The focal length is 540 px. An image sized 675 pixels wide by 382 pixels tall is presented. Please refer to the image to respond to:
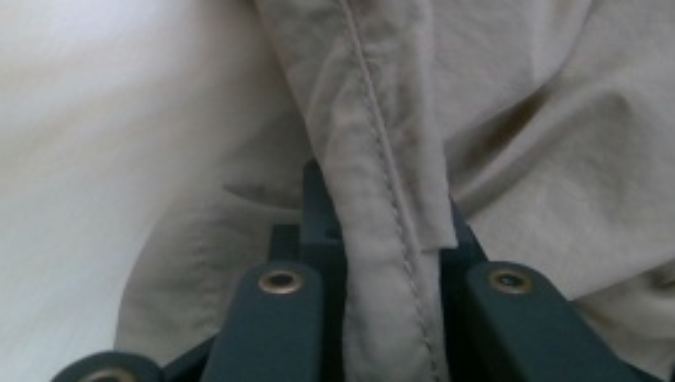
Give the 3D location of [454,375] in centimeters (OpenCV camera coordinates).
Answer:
(1.7, 2.7, 8.1)

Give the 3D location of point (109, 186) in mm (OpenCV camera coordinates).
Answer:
(-62, -1, 143)

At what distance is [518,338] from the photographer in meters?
0.063

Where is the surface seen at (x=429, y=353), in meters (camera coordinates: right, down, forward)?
(0.013, 0.023, 0.079)

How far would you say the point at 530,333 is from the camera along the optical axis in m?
0.064

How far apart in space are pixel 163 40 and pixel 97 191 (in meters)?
0.063

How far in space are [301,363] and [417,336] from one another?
2.6 centimetres

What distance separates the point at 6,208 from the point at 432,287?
111 millimetres

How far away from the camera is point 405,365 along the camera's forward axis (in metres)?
0.079

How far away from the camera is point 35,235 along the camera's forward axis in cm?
13.1

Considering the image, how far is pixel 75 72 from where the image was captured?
0.160 meters

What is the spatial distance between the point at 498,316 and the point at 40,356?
0.319 ft

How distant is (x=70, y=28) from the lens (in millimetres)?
168

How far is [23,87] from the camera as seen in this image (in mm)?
151

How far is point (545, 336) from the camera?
6.4cm

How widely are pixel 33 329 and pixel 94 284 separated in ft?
0.068

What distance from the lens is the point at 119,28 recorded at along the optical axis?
0.573 ft
